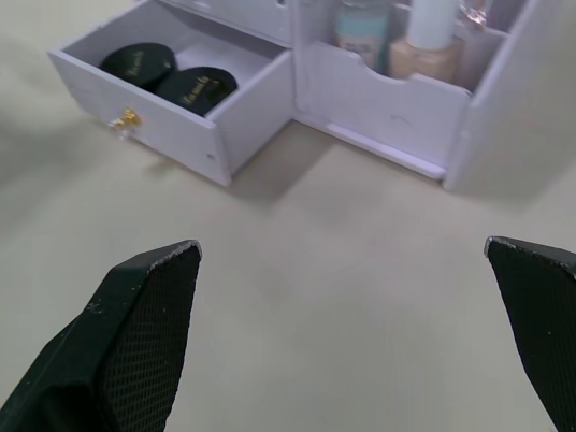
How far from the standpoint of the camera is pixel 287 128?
1.037 ft

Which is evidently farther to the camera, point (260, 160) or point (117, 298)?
point (260, 160)

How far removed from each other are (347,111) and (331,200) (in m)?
0.064

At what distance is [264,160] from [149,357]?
23.3cm

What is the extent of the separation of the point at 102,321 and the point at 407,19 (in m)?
0.247

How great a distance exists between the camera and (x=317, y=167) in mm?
290

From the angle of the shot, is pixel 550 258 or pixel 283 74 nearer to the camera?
pixel 550 258

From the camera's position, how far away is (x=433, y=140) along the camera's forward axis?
25.7 centimetres

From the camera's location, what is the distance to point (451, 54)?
0.781 feet

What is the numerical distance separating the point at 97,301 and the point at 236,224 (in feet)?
0.636

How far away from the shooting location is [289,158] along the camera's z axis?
0.297 meters

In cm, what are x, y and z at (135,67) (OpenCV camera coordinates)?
(-10.4, -10.2, 29.5)

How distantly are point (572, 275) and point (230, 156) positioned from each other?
0.709 ft

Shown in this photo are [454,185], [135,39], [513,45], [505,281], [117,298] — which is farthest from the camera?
[135,39]

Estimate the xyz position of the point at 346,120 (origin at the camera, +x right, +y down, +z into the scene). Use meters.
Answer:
(0.041, -0.066, 0.293)

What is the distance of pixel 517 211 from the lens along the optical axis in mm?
257

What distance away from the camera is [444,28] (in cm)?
22.7

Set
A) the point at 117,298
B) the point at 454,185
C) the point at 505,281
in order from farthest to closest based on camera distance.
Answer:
1. the point at 454,185
2. the point at 505,281
3. the point at 117,298

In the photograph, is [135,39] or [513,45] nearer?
[513,45]

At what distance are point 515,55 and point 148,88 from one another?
0.752ft

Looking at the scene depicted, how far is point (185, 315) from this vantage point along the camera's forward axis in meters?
0.091

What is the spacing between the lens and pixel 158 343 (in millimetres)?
75

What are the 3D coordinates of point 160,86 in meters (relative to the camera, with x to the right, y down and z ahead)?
(-0.083, -0.085, 0.282)
